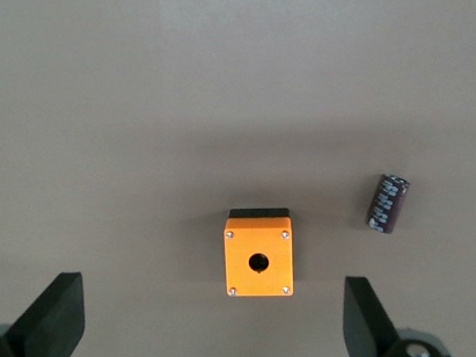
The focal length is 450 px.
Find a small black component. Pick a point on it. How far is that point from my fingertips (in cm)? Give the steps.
Where the fingertips would meet: at (217, 287), depth ≈ 16.4 cm
Small black component: at (387, 202), depth ≈ 49.9 cm
Ahead = object depth − fingertip depth = 49.9 − 16.4 = 33.5 cm
Right of the fingertips ≈ 16.7 cm
Down from the fingertips ≈ 2.7 cm
Straight-line distance = √(ahead² + right² + down²) = √(33.5² + 16.7² + 2.7²) = 37.5 cm
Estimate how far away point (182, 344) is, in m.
0.570
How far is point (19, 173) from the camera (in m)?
0.543
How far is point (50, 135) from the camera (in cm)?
53.2
